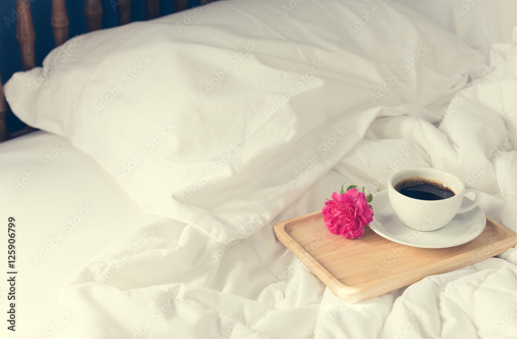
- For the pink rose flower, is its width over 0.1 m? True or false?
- False
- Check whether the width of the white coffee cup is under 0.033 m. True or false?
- False
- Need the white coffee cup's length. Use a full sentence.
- The true length of the white coffee cup, not its pixel size, is 0.113 m.
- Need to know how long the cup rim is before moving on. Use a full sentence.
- Measured end to end, the cup rim is approximately 0.096 m.
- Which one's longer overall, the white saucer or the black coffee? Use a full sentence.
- For the white saucer versus the black coffee, the larger object is the white saucer.
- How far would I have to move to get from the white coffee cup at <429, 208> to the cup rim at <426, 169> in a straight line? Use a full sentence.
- The direct distance between the white coffee cup at <429, 208> and the cup rim at <426, 169> works out to 0.069 m.
